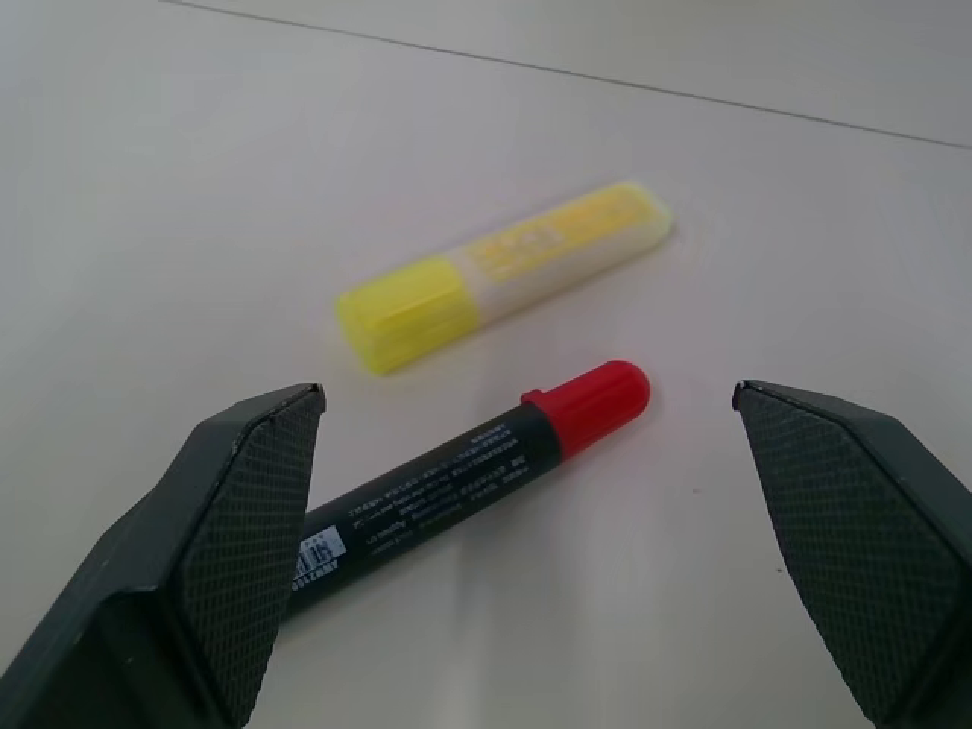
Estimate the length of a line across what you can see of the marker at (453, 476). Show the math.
Real size ≈ 1.7 cm
Edge pixels: (438, 449), (474, 513)
Apparent size = √((474 − 438)² + (513 − 449)²) = 73 px
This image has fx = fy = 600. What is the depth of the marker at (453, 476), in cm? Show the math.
Depth = focal length × real size ÷ apparent size = 600 × 1.7 ÷ 73 = 14.0 cm
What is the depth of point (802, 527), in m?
0.08
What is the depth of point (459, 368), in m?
0.17
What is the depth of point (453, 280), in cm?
16.7
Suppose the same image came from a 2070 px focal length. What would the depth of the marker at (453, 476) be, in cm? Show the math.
Depth = focal length × real size ÷ apparent size = 2070 × 1.7 ÷ 73 = 48.2 cm
